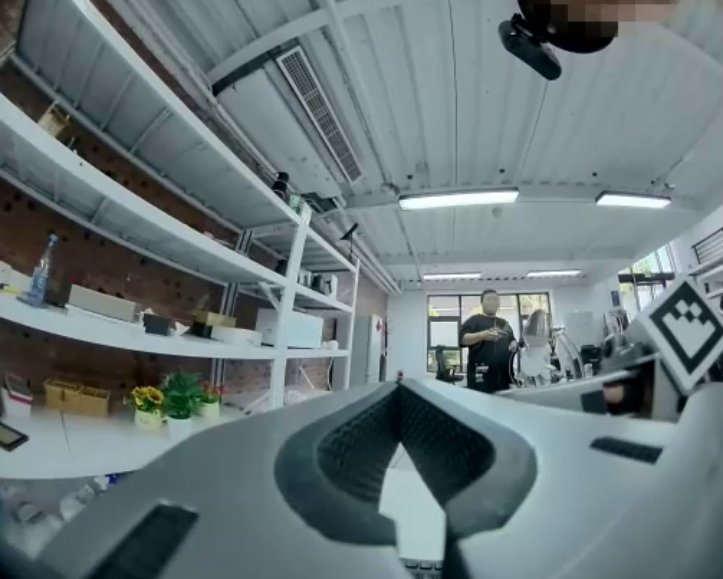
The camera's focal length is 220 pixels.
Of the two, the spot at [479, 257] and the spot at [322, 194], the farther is the spot at [479, 257].
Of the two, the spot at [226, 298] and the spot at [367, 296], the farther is the spot at [367, 296].
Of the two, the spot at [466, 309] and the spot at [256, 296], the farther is the spot at [466, 309].
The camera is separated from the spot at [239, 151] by 1.64 m.
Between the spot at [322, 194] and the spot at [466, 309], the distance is 5.06 m.
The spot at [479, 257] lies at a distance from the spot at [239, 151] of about 4.31 m.
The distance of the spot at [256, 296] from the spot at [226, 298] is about 0.33 m.
